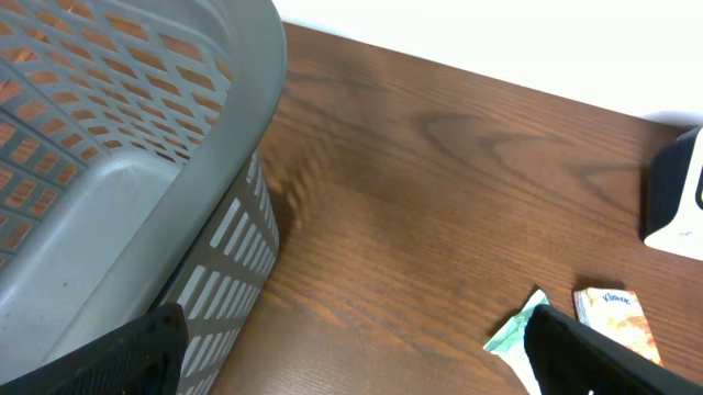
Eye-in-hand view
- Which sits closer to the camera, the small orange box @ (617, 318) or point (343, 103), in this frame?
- the small orange box @ (617, 318)
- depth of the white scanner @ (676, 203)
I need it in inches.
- 14.0 inches
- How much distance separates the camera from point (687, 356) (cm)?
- 35.6 centimeters
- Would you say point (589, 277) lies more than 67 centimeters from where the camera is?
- no
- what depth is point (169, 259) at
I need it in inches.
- 4.9 inches
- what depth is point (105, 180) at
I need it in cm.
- 40.3 centimeters
